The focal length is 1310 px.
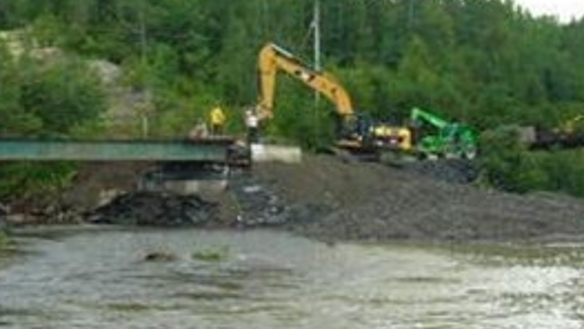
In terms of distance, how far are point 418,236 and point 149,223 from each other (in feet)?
49.7

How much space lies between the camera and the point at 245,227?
63.8 meters

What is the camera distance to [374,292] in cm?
3150

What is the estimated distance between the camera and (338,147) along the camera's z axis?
8050 cm

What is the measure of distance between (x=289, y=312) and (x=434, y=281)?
9.11 m

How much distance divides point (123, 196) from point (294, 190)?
29.9ft

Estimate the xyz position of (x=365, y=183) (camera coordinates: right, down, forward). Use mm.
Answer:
(3848, 990, 70378)

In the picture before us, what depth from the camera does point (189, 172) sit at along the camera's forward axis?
70809mm

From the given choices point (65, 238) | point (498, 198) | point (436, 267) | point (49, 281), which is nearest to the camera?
point (49, 281)

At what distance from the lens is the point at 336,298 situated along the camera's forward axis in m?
29.7

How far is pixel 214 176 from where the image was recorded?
2756 inches

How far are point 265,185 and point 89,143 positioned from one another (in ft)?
30.5

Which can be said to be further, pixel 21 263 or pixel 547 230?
pixel 547 230

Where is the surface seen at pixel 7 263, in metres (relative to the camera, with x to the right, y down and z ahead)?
(-8.38, 2.94, 38.28)

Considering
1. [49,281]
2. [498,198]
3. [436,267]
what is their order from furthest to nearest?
[498,198] > [436,267] > [49,281]

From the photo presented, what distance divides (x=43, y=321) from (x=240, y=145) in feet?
153

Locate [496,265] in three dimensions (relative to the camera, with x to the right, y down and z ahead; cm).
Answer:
(636, 315, 4215)

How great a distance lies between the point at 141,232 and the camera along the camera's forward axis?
58.9m

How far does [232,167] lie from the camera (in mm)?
70274

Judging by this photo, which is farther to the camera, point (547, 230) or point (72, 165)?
point (72, 165)

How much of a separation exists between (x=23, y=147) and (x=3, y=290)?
34.7 m

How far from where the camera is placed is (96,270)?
36.7 meters

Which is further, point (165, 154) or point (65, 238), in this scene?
point (165, 154)
